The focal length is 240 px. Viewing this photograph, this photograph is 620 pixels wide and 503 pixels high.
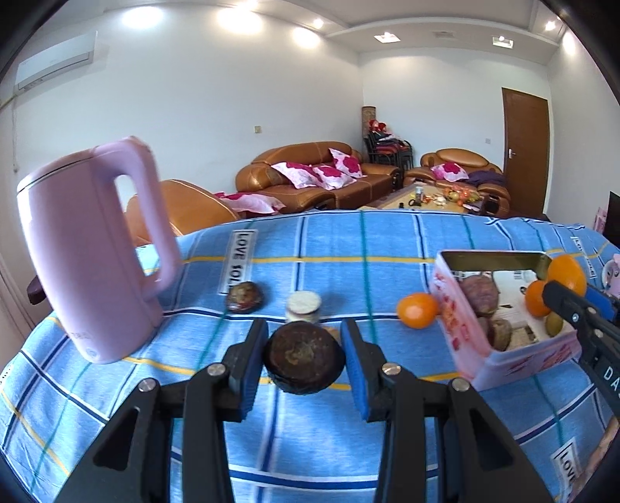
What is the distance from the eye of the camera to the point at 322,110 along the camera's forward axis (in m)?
2.920

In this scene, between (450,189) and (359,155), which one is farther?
(359,155)

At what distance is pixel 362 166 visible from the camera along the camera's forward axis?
10.403 ft

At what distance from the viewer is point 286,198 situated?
1.870 metres

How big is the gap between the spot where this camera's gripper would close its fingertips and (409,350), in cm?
11.4

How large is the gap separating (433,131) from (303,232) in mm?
4192

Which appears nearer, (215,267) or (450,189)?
(215,267)

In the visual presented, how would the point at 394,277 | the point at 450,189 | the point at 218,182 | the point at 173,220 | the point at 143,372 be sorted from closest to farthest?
the point at 143,372 → the point at 394,277 → the point at 173,220 → the point at 450,189 → the point at 218,182

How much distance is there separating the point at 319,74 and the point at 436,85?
2.025 metres

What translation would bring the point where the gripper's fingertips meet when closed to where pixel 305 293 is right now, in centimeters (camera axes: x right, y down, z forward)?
(0.2, -0.7, 9.5)

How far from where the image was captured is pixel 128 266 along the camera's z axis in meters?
0.195

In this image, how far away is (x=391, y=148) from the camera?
3.224m

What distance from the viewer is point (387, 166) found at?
316.4 cm

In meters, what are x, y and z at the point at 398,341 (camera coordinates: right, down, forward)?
(0.085, 0.069, 0.194)

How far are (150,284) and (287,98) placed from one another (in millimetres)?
3056

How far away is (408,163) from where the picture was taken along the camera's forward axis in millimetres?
3462

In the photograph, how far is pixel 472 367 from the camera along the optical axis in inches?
5.23

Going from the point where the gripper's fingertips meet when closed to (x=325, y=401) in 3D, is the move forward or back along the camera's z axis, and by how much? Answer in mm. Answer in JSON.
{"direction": "forward", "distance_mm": 20}

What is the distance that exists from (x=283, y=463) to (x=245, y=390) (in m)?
0.092

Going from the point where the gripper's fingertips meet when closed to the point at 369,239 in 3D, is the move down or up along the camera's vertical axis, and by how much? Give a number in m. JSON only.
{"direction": "up", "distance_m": 0.066}

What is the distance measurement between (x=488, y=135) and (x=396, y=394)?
440.0 centimetres

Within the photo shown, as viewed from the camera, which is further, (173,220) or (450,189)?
(450,189)

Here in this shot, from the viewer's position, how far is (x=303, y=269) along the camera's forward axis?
0.905 feet

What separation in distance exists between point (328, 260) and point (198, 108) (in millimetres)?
2307

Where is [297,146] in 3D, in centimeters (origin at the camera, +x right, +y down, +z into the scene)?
(-6.5, -138.3, 253.1)

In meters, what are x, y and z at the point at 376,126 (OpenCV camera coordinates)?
(1.235, -2.329, 3.362)

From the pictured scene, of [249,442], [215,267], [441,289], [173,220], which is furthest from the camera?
[173,220]
